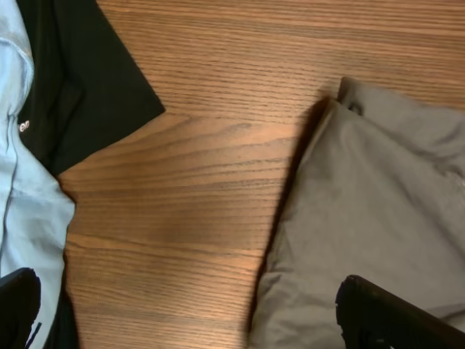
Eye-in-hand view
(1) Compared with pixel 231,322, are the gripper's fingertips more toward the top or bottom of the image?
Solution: Top.
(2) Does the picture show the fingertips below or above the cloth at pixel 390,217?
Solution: Below.
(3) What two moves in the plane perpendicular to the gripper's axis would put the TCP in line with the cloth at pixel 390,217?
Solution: Right: 0.188 meters / down: 0.093 meters.
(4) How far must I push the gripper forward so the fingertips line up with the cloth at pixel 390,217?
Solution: 0.176 meters.
